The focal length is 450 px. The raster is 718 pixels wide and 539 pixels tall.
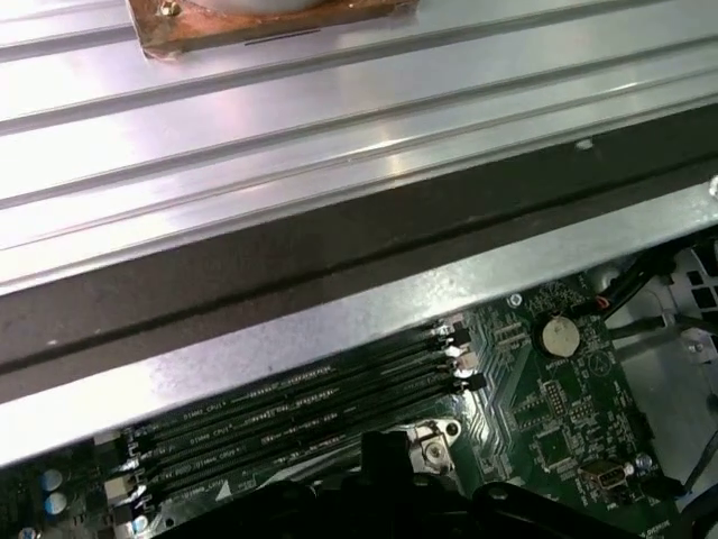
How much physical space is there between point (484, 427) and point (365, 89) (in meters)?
0.192

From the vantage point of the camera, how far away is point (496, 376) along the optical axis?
21.5 cm

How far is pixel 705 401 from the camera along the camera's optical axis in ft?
0.805

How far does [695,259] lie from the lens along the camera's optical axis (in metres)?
0.239

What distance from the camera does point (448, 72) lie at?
263 millimetres

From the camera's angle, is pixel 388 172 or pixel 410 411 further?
pixel 388 172

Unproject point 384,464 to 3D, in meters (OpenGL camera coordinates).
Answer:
(0.007, -0.050, -0.118)

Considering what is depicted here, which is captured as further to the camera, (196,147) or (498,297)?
(196,147)

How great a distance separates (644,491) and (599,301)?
97 millimetres

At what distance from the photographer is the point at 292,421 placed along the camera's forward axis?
0.196 m

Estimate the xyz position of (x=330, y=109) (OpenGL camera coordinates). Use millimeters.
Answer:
(-15, 93, -248)

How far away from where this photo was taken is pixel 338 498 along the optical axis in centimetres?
10.3

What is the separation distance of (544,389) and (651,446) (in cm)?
6.2

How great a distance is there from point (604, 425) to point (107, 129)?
293 millimetres

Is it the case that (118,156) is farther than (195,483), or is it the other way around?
(118,156)

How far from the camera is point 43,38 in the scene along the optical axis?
0.230 meters

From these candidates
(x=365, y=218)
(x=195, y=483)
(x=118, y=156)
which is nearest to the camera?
(x=365, y=218)

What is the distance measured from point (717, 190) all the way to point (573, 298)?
0.171 meters

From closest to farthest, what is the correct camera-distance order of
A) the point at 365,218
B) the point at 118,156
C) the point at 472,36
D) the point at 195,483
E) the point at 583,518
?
the point at 365,218, the point at 583,518, the point at 195,483, the point at 118,156, the point at 472,36

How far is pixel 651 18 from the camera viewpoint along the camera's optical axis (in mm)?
289

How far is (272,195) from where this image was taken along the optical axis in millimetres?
233

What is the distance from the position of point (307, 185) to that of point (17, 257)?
0.142 m

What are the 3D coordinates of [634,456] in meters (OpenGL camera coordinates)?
(0.138, -0.090, -0.219)
